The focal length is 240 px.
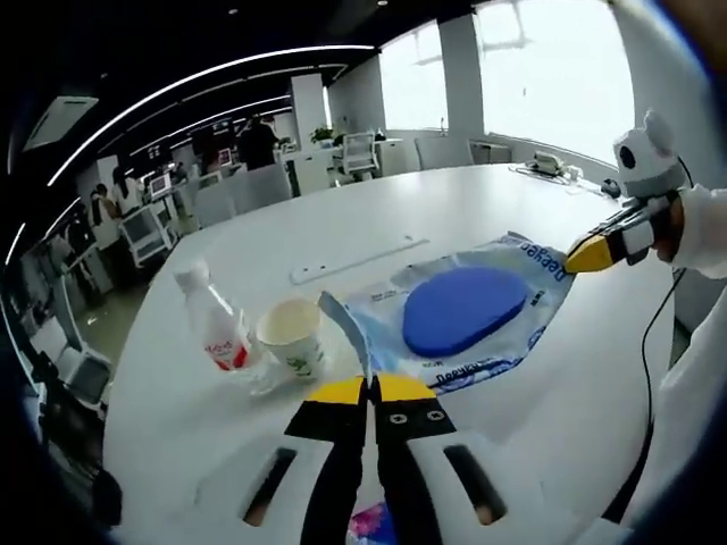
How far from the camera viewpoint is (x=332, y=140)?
10.245 feet

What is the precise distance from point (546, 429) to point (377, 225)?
546mm

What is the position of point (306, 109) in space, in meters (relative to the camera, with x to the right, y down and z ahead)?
(-1.441, -3.598, 4.377)

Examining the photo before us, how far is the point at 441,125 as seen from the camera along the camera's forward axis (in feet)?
9.111

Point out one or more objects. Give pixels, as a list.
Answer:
- clear plastic bag (500, 312)

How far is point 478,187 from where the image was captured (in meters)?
0.818

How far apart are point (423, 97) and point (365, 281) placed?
3.626 meters

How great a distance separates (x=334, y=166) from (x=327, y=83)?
3.892 metres

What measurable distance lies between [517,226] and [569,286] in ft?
1.475

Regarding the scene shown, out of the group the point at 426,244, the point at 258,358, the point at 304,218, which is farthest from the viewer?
the point at 304,218

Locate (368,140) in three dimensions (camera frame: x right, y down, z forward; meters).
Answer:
(-0.024, -1.774, 2.949)

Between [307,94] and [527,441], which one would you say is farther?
[307,94]

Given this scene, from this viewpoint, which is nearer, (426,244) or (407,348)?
(407,348)

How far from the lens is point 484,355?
0.459ft

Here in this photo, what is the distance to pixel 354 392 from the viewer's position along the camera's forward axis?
0.295 ft

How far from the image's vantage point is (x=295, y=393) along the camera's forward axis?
242mm

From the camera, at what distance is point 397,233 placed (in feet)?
1.793

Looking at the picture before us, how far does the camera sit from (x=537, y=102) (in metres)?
1.479
